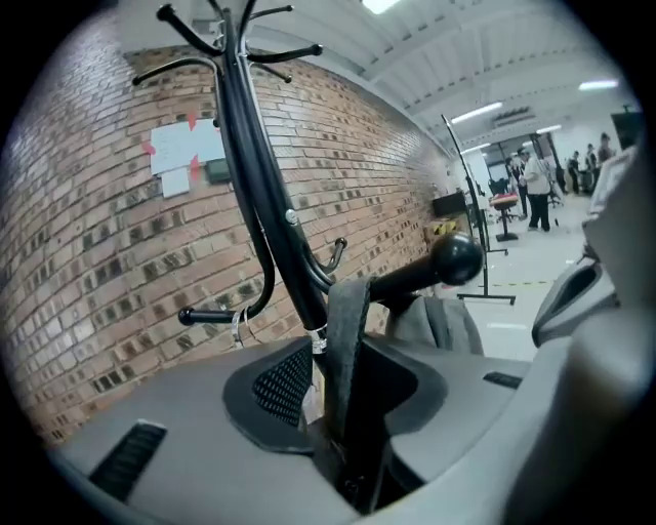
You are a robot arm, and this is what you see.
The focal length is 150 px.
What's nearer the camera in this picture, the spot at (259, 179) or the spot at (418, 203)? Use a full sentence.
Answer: Comparing the spot at (259, 179) with the spot at (418, 203), the nearer to the camera is the spot at (259, 179).
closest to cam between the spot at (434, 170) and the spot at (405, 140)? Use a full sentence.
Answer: Looking at the spot at (434, 170) and the spot at (405, 140), the camera sits closer to the spot at (405, 140).
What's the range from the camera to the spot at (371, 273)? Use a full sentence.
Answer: In this image, the depth of the spot at (371, 273) is roughly 88 cm.
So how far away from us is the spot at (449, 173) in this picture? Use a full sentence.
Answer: The z-distance from the camera to the spot at (449, 173) is 225 cm.
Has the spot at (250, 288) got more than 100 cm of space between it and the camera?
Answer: No
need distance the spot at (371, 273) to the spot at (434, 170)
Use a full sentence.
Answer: Measured in 3D, the distance from the spot at (371, 273) to the spot at (434, 170) is 260 cm.
